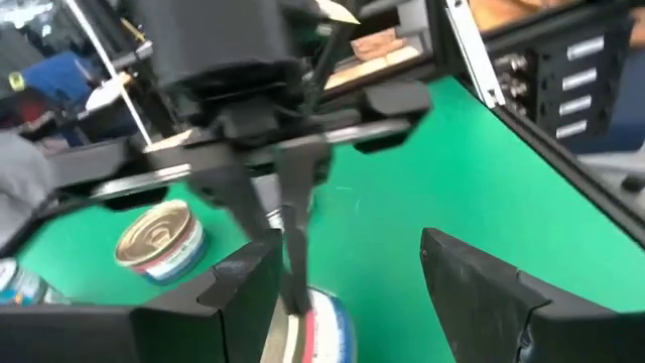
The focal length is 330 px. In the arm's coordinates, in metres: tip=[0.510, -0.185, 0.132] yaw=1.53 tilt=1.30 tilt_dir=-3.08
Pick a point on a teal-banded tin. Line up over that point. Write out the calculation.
Teal-banded tin: pixel (25, 290)
Going straight down, the gripper lands: below the image
Offset right in the image: about -0.342 m
Offset up in the image: about 0.110 m
Image right, in the arm's axes = (cos(yaw), sin(yaw)) = (cos(1.53), sin(1.53)) = (0.041, 0.999)
Image up, in the arm's axes = (-sin(yaw), cos(yaw)) = (-0.999, 0.041)
Move = offset right * image right + offset up * image up = -0.342 * (0.041, 0.999) + 0.110 * (-0.999, 0.041) = (-0.124, -0.337) m
New position = tip + move = (0.510, -0.185) + (-0.124, -0.337) = (0.386, -0.522) m
Distance to move = sqrt((-0.124)^2 + (-0.337)^2) = 0.359 m
Lined up already (within 0.02 m)? 0.359 >= 0.02, so no
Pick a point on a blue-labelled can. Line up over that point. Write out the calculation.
Blue-labelled can: pixel (162, 245)
Going straight down, the gripper lands: below the image
Offset right in the image: about -0.214 m
Offset up in the image: about 0.144 m
Image right, in the arm's axes = (cos(yaw), sin(yaw)) = (cos(1.53), sin(1.53)) = (0.041, 0.999)
Image up, in the arm's axes = (-sin(yaw), cos(yaw)) = (-0.999, 0.041)
Move = offset right * image right + offset up * image up = -0.214 * (0.041, 0.999) + 0.144 * (-0.999, 0.041) = (-0.153, -0.208) m
New position = tip + move = (0.510, -0.185) + (-0.153, -0.208) = (0.357, -0.393) m
Distance to move = sqrt((-0.153)^2 + (-0.208)^2) = 0.258 m
Lined up already (within 0.02 m)? 0.258 >= 0.02, so no
